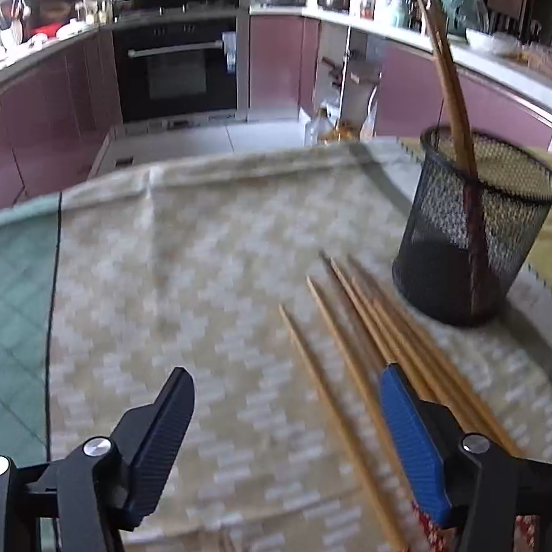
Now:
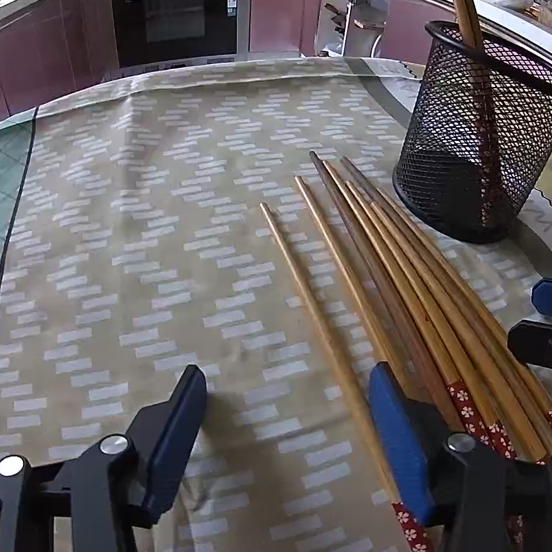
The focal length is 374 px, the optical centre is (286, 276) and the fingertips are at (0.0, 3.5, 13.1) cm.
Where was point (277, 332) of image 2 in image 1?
[298, 423]
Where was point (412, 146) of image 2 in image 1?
[410, 237]
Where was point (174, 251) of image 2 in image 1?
[206, 352]
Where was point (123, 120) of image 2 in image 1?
[145, 215]
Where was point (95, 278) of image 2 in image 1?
[138, 376]
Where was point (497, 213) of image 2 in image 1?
[485, 303]
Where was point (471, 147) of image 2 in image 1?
[462, 234]
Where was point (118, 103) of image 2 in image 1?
[139, 196]
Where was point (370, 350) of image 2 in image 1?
[374, 433]
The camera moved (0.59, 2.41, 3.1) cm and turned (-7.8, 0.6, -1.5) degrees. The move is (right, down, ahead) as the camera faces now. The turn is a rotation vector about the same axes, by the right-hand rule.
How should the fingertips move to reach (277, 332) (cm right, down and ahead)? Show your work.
Match in image 1: (298, 423)
Lens distortion: too large to triangulate
Estimated depth ≈ 14.1 cm
Right of the camera = (x − centre x) × depth / focal length = (277 − 286) × 14.1 / 374 = -0.3 cm
Down from the camera = (y − centre y) × depth / focal length = (332 − 276) × 14.1 / 374 = 2.1 cm
From the fingertips = (right, down, depth) − fingertips = (-0.3, 2.1, 14.1) − (0.0, 3.5, 13.1) = (-0.3, -1.4, 1.0) cm
If I closed now, would that point be between the fingertips? maybe
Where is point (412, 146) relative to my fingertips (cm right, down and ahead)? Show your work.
Match in image 1: (410, 237)
Lens distortion: too large to triangulate
Estimated depth ≈ 18.1 cm
Right of the camera ≈ 6.7 cm
Down from the camera ≈ -6.9 cm
From the fingertips = (right, down, depth) − fingertips = (6.7, -6.9, 18.1) − (0.0, 3.5, 13.1) = (6.7, -10.4, 5.0) cm
If I closed now, would that point be between the fingertips? no
